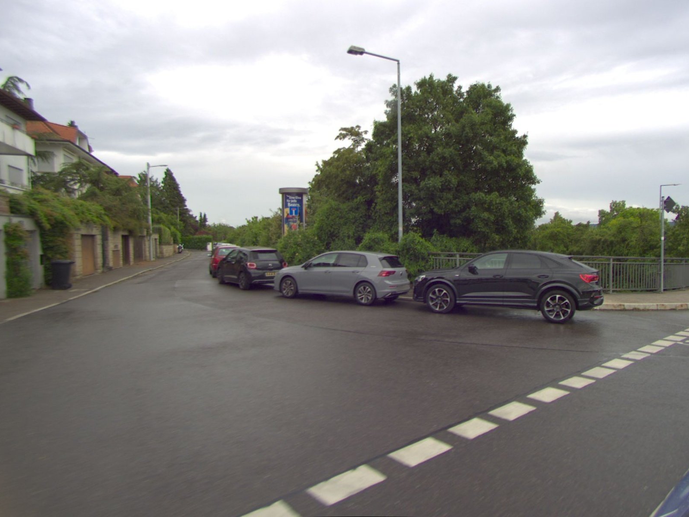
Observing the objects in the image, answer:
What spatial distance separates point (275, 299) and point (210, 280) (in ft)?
22.6

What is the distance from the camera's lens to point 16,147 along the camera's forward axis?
1057 inches

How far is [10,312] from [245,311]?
6.06 m

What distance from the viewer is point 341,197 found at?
2106 centimetres

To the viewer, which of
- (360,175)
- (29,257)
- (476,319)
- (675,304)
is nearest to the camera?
(476,319)

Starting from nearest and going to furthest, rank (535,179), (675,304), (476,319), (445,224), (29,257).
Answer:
(476,319) → (675,304) → (29,257) → (535,179) → (445,224)

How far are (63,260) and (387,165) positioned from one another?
1263cm

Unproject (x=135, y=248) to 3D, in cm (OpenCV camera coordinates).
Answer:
(-1657, -78, 3473)

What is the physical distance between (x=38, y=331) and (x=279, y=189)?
52.7 ft

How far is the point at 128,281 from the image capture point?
64.5ft

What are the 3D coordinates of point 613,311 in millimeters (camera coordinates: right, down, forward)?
(7276, 1372, 11212)

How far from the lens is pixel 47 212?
53.8 feet

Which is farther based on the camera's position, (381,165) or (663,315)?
(381,165)

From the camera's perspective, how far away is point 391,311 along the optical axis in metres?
10.4

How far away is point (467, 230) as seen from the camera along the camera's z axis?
18052 mm

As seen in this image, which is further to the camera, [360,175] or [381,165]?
[360,175]

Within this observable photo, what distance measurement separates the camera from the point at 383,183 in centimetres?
1787

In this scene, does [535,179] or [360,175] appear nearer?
[535,179]

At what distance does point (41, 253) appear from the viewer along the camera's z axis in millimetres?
16694

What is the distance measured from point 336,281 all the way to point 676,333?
7.79 m

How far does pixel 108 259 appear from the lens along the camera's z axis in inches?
1026

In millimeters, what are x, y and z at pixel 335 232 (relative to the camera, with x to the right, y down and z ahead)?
(-366, -1137, 19167)

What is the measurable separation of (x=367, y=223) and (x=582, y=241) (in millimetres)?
36194
